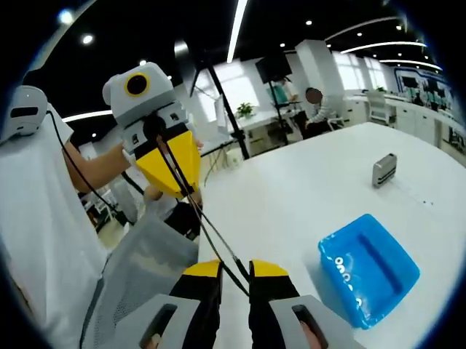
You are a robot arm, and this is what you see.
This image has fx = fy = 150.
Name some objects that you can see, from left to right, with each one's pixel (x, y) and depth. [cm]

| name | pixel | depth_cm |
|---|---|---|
| green potted plant | [245, 110] | 293.8 |
| black monitor | [275, 67] | 136.6 |
| white office chair | [336, 102] | 172.3 |

